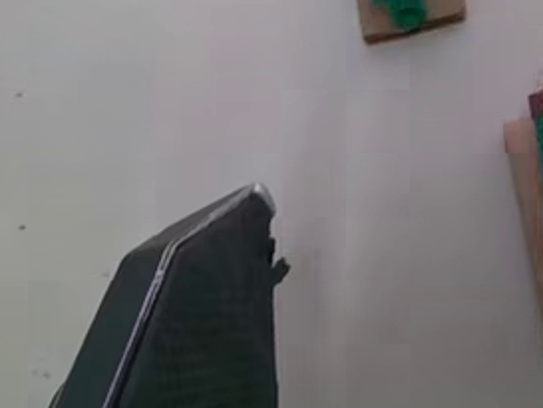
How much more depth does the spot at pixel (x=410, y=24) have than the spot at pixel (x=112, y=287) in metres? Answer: 0.084
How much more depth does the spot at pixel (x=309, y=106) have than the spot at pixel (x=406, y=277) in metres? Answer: 0.026
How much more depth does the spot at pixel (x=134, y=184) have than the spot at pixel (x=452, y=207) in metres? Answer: 0.024
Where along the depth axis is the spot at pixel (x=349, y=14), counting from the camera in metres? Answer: 0.174
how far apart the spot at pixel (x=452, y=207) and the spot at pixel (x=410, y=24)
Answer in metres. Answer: 0.047
